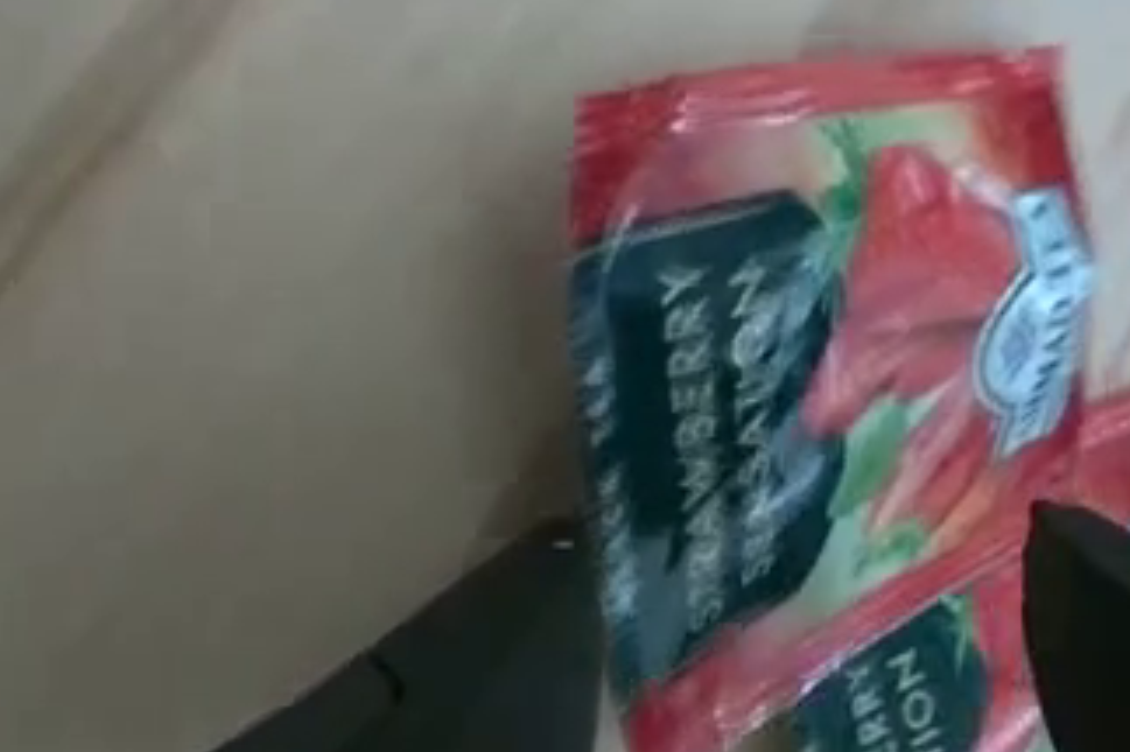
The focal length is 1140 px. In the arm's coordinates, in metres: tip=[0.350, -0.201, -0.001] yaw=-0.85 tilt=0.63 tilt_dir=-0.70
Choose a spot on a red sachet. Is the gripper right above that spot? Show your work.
Red sachet: at (813, 459)
Going straight down, the gripper lands at: (800, 538)
Gap right in the picture: about -0.003 m
Gap up in the picture: about 0.010 m
Picture right, in the arm's axes = (cos(yaw), sin(yaw)) = (cos(-0.85), sin(-0.85)) = (0.660, -0.751)
Picture up, in the arm's axes = (-sin(yaw), cos(yaw)) = (0.751, 0.660)
Move = gap right * picture right + gap up * picture up = -0.003 * (0.660, -0.751) + 0.010 * (0.751, 0.660) = (0.006, 0.009) m
Target = tip + move = (0.350, -0.201) + (0.006, 0.009) = (0.356, -0.192) m
Distance to move = sqrt(0.006^2 + 0.009^2) = 0.011 m
Lined up (within 0.02 m)? 0.011 < 0.02, so yes
